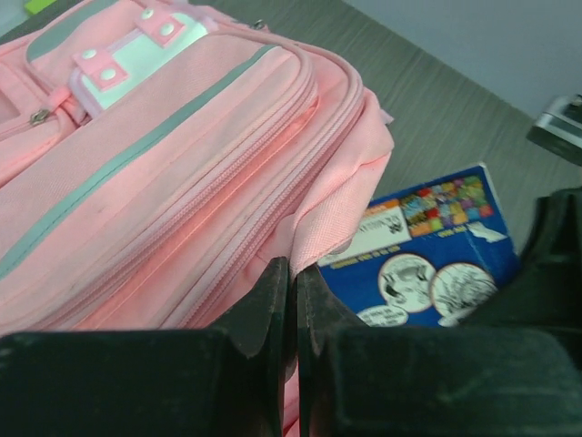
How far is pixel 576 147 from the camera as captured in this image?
22.1 cm

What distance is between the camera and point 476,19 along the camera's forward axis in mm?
502

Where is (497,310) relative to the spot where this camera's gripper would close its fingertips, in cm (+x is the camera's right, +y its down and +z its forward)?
(12.4, 3.6, 8.0)

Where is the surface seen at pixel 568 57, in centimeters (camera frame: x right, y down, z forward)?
(34.5, -19.9, 47.7)

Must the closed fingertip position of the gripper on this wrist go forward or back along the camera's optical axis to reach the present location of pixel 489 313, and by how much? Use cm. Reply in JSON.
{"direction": "forward", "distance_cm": 8.2}

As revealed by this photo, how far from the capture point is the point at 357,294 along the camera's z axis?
269 millimetres

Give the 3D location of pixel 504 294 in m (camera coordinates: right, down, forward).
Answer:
(0.126, 0.045, 0.228)

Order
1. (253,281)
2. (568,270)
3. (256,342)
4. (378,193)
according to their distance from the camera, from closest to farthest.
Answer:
1. (256,342)
2. (253,281)
3. (568,270)
4. (378,193)

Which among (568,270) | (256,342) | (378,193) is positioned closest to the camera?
(256,342)

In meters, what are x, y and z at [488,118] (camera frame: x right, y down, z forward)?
(0.267, -0.134, 0.522)

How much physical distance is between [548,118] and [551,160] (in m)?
0.34

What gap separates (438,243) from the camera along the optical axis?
251 millimetres

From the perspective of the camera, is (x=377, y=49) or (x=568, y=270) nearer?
(x=568, y=270)

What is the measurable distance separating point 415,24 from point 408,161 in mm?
220

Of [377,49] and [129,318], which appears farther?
[377,49]

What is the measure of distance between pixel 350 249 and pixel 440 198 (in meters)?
0.07

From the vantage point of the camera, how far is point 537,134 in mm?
236

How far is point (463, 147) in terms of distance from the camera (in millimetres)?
496

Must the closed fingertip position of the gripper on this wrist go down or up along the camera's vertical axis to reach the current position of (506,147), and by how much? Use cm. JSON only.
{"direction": "up", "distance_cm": 11.2}

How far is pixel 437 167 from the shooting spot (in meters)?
0.48

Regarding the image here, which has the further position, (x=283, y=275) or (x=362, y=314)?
(x=362, y=314)

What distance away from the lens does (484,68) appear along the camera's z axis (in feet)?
1.77

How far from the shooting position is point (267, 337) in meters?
0.08

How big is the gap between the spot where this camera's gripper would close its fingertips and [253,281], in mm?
16

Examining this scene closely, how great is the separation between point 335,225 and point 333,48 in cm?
45.0

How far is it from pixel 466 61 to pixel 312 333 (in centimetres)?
58.2

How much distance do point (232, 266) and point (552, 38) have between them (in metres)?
0.52
